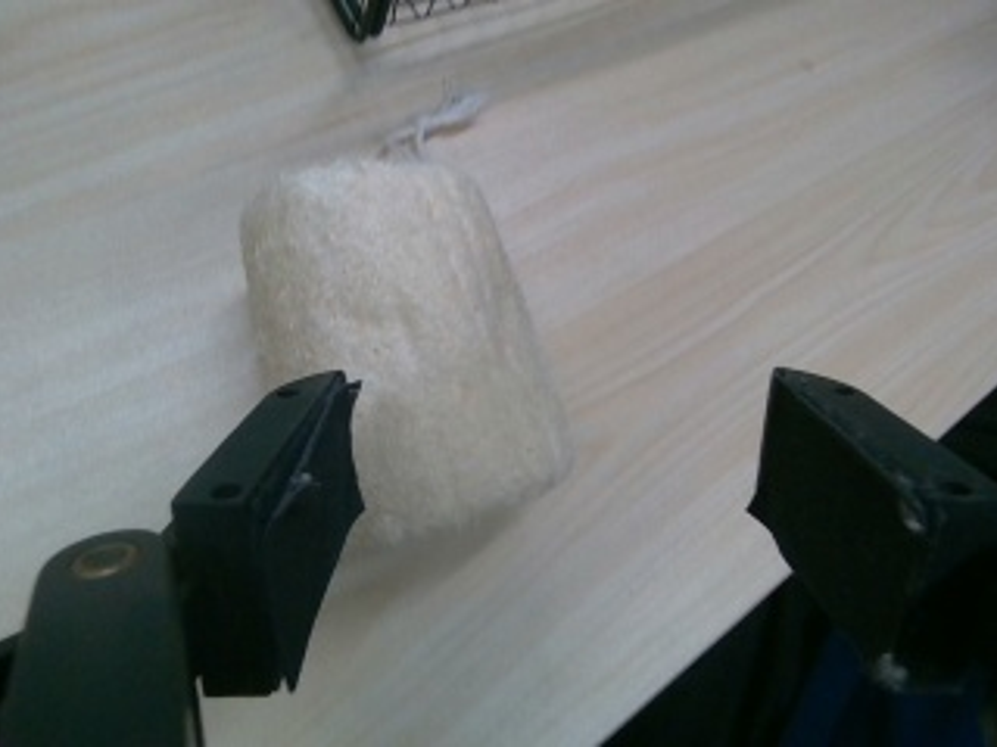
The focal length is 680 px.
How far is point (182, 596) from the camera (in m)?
0.067
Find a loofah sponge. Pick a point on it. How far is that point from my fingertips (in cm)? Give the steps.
Where the fingertips would meet: pixel (550, 418), depth ≈ 11.4 cm
Loofah sponge: pixel (384, 287), depth ≈ 13.1 cm
Ahead = object depth − fingertip depth = 13.1 − 11.4 = 1.7 cm
Right of the fingertips ≈ -3.0 cm
Down from the fingertips ≈ -2.4 cm
Total distance = √(ahead² + right² + down²) = √(1.7² + (-3.0)² + (-2.4)²) = 4.2 cm
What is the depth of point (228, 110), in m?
0.185
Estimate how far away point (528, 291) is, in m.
0.208
